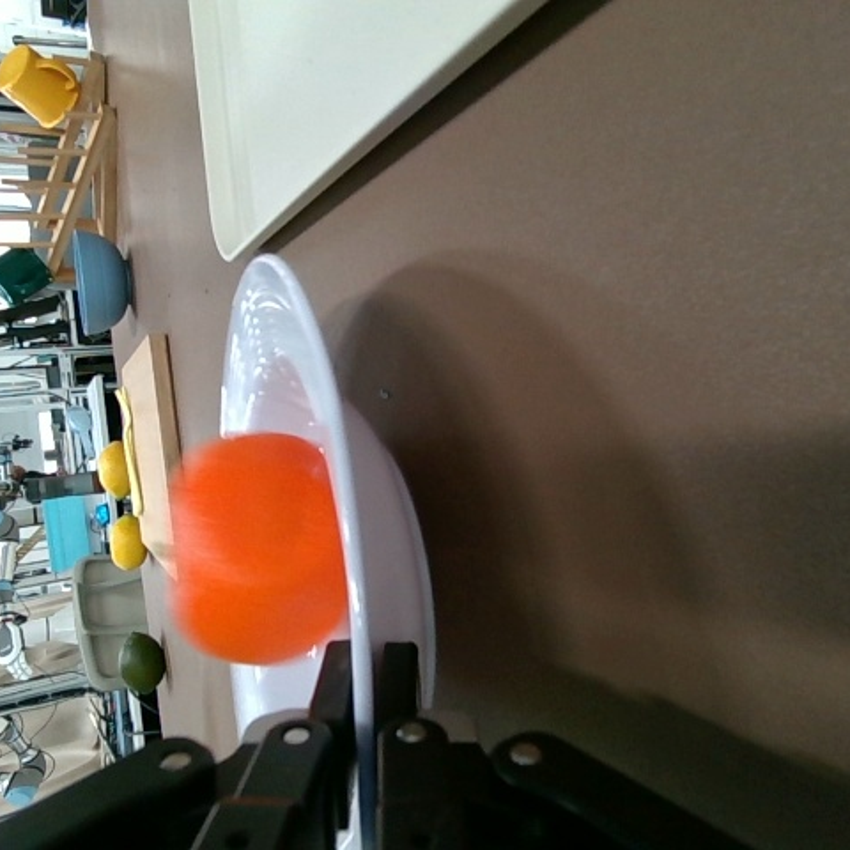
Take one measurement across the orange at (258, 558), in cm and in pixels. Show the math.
Actual span ~ 6.7 cm
Opposite edges: (258, 434), (258, 663)
Span in pixels = 663 - 434 = 229 px
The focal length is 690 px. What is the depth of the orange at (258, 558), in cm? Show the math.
Depth = focal length * actual span / span in pixels = 690 * 6.7 / 229 = 20.2 cm
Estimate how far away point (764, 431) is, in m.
0.112
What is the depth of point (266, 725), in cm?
12.9
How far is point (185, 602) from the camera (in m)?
0.198
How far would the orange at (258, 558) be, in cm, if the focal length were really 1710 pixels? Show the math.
Depth = focal length * actual span / span in pixels = 1710 * 6.7 / 229 = 50.0 cm
